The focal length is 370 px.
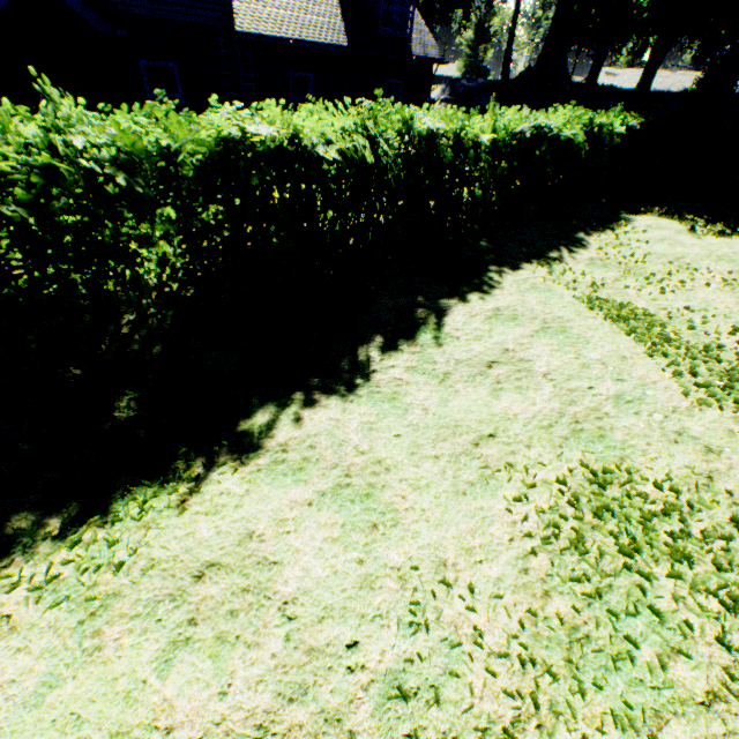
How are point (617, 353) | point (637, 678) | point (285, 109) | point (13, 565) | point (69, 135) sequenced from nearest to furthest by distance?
point (637, 678) < point (13, 565) < point (69, 135) < point (617, 353) < point (285, 109)

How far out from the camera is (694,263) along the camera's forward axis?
8250mm

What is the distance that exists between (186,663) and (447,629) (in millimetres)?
1736

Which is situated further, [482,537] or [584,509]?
[584,509]

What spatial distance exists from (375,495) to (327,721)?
1560 millimetres

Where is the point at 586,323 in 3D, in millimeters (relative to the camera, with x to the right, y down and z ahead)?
(3392, -715, 5789)

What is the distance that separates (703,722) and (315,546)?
269 cm

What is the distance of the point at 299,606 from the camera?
2.61 metres

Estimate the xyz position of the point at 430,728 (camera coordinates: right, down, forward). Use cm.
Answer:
(35, 209, 216)

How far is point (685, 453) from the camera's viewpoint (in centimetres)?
397

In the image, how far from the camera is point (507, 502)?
11.4 feet

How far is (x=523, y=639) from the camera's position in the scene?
2594 millimetres

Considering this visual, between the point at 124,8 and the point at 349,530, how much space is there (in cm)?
1429

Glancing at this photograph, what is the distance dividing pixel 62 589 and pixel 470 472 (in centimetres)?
348

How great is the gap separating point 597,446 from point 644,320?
11.0ft

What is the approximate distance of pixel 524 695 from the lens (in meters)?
2.30

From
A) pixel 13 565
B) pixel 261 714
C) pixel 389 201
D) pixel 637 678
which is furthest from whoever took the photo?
pixel 389 201

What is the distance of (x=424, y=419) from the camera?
4273mm

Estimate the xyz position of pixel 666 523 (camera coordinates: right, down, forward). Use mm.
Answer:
(2651, 1375, 3295)

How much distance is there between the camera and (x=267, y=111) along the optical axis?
577cm

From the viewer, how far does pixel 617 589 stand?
286 cm

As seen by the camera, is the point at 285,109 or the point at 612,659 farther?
the point at 285,109

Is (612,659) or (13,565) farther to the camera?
(13,565)
